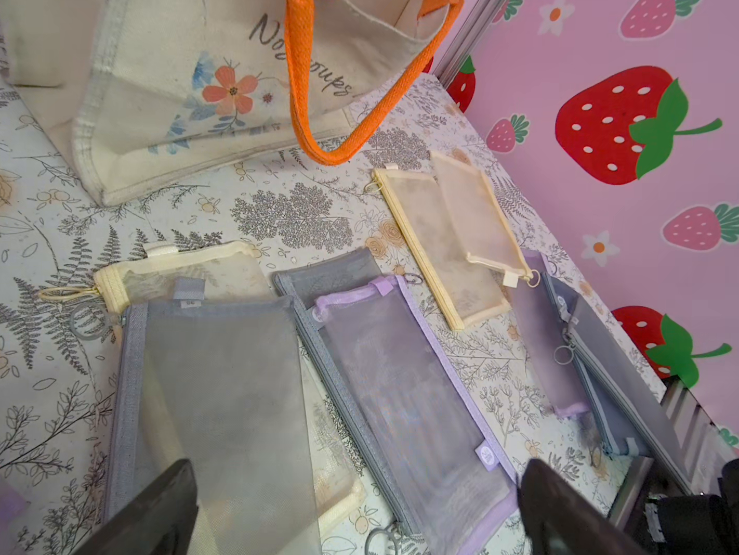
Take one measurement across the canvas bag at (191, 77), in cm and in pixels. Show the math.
True size: about 33.5 cm
Endpoints: (7, 77), (416, 77)
Apparent size = 416 - 7 = 409 px
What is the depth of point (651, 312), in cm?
59.8
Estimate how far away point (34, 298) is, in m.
0.234
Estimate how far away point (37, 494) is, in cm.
19.0
